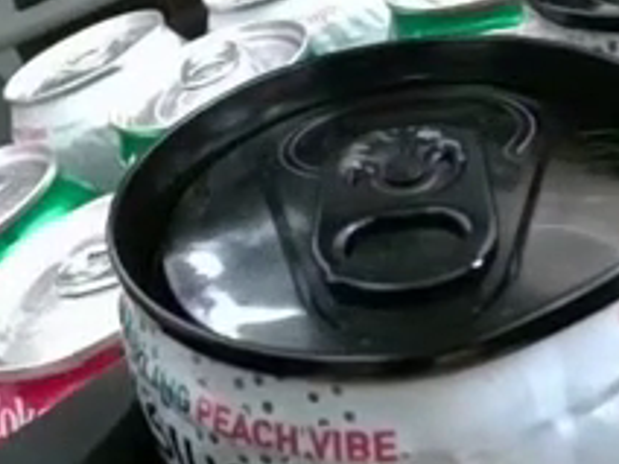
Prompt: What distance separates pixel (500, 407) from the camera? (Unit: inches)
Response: 2.7

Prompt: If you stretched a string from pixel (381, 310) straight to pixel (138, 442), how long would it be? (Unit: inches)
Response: 1.1

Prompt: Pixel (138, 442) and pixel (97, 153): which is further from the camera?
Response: pixel (97, 153)

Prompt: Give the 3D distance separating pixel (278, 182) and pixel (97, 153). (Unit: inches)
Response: 6.7

